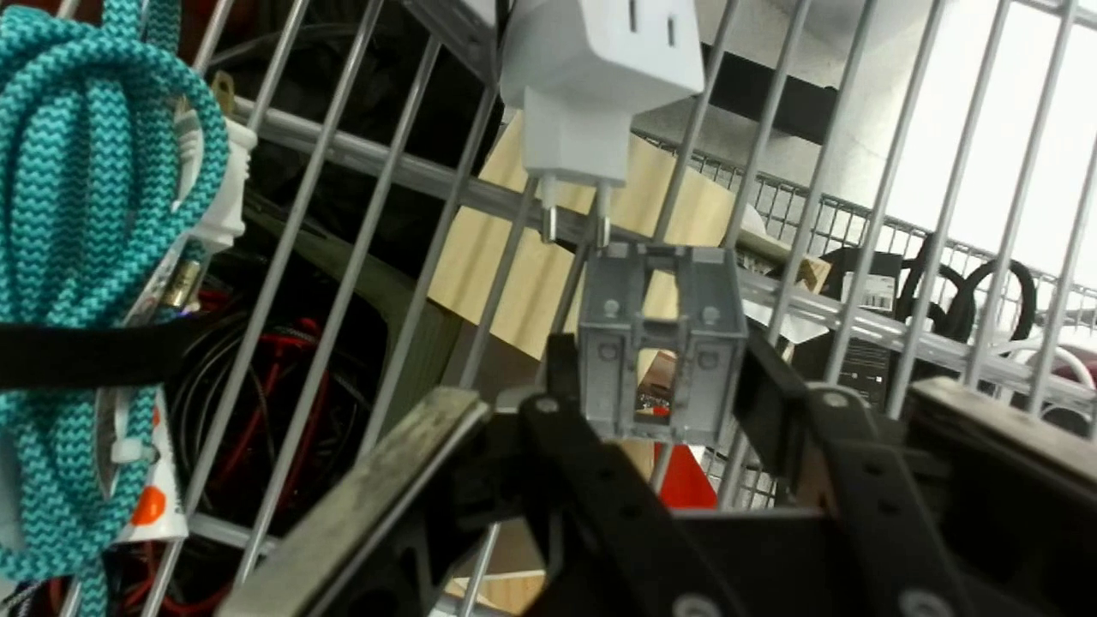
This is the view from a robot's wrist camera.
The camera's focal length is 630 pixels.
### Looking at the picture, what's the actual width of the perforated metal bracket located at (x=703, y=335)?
4.2 centimetres

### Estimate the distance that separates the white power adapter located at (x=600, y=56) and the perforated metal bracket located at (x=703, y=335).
7.2 centimetres

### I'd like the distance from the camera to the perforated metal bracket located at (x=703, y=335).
16.0 centimetres

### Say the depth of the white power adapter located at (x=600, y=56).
14.8 centimetres

